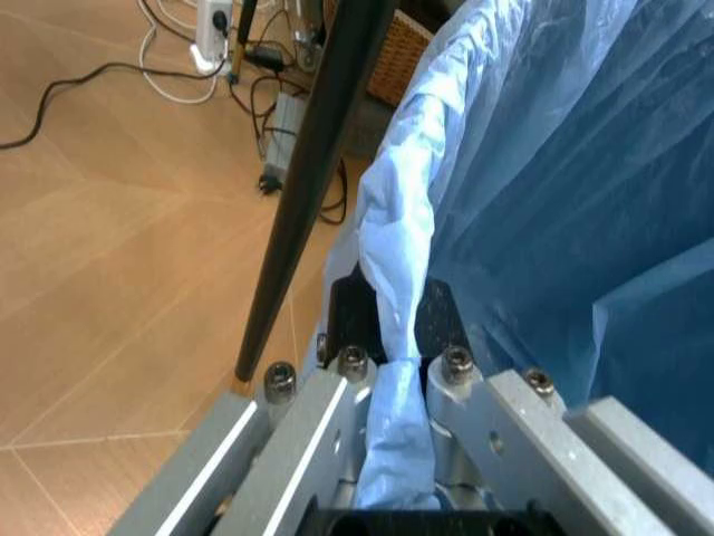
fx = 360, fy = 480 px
Point 202,112 has a depth from the camera of 921 millimeters.
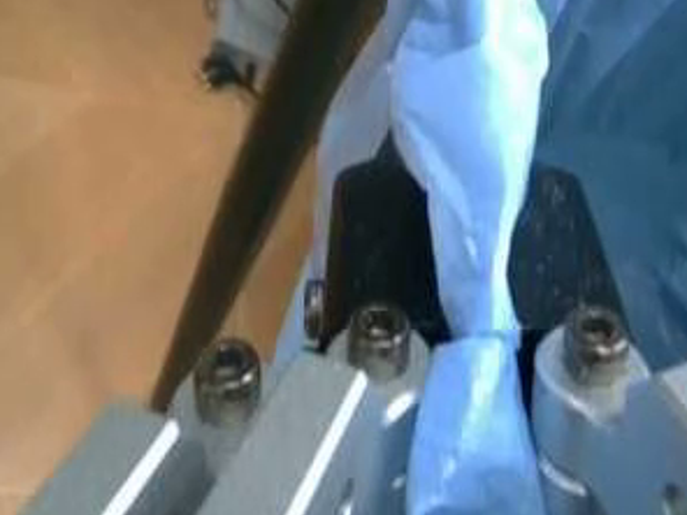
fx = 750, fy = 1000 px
Point 263,258 has a depth from the camera of 1008 millimeters.
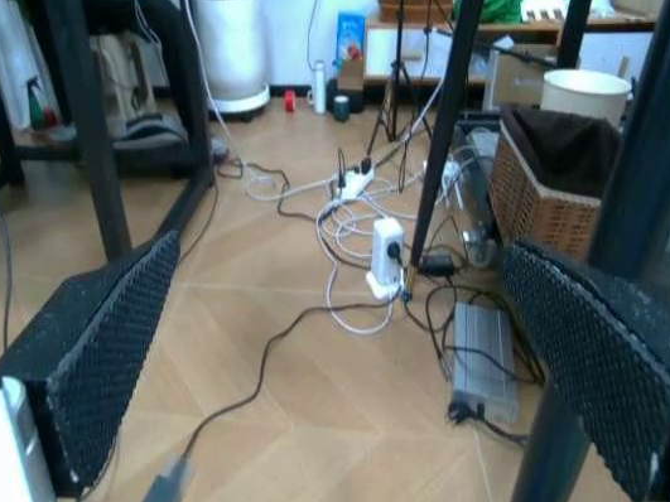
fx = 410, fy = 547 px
Point 295,212 has a depth from the camera of 1564 millimeters.
